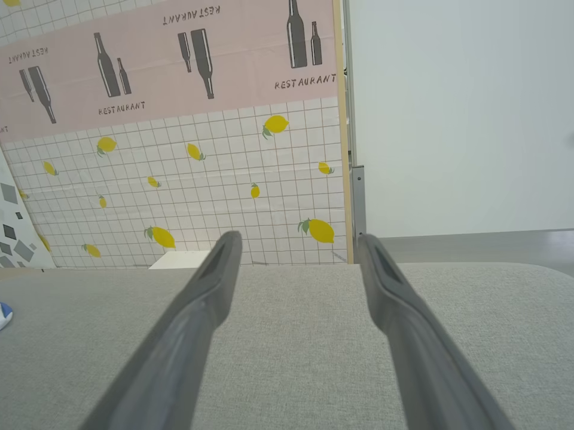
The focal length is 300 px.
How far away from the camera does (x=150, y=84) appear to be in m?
0.896

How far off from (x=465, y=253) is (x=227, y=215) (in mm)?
915

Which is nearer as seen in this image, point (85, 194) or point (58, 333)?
point (58, 333)

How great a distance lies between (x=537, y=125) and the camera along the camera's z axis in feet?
3.049

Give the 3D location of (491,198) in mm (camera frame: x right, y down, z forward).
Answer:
(727, -59, 1034)

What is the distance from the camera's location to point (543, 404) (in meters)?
0.229

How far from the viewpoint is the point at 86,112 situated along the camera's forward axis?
3.160 feet

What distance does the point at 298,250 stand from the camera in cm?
101.9

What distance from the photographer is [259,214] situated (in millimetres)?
996

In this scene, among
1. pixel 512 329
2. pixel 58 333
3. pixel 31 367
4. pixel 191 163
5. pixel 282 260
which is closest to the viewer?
pixel 512 329

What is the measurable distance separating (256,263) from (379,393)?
83.1cm

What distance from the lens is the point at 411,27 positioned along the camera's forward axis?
88.9cm

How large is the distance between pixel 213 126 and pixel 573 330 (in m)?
0.901

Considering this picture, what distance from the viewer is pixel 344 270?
1.534ft

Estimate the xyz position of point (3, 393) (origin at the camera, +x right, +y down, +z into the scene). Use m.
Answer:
(-0.304, 0.192, 0.304)

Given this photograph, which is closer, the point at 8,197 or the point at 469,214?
the point at 469,214

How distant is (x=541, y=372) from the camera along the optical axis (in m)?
0.254

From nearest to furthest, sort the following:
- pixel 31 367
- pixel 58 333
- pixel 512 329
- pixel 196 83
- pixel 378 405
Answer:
pixel 378 405, pixel 512 329, pixel 31 367, pixel 58 333, pixel 196 83

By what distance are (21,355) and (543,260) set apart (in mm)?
1465

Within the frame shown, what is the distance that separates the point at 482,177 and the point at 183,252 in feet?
3.607

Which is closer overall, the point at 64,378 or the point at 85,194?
the point at 64,378

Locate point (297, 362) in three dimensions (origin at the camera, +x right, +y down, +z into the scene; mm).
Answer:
(11, 150, 301)

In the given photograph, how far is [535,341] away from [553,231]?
1049 mm
